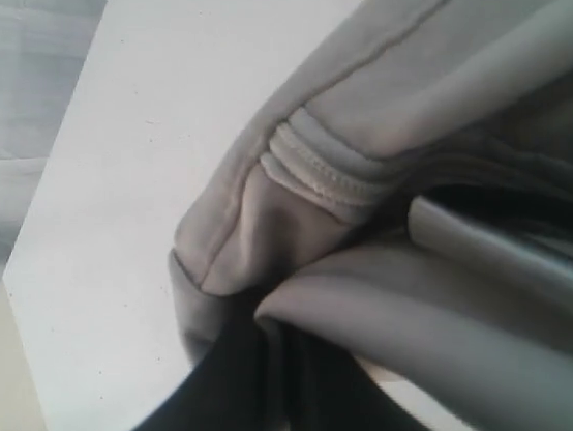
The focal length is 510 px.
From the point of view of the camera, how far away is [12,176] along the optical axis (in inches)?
29.19

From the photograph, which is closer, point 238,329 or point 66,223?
point 238,329

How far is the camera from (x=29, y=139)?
70.3cm

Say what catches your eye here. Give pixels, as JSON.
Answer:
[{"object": "bag", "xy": [280, 237]}]

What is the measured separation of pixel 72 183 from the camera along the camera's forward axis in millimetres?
623

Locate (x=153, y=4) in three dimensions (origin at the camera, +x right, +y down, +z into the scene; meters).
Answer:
(-0.126, -0.200, 0.475)

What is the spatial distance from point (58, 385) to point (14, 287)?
0.20 m

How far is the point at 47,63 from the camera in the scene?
2.035 ft

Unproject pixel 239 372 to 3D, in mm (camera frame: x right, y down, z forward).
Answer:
(-8, 25, 83)

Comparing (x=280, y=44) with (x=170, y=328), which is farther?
(x=170, y=328)

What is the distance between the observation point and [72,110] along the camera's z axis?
615 millimetres

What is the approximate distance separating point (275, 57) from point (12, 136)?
0.48 metres

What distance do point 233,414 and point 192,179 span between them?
1.276 ft

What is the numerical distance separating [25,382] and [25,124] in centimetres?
37.9

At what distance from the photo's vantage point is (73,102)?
2.007ft

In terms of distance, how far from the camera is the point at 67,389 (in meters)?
0.65

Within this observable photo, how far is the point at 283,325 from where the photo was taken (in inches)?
3.98

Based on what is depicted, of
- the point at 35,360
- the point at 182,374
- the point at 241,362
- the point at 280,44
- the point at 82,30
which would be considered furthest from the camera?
the point at 35,360
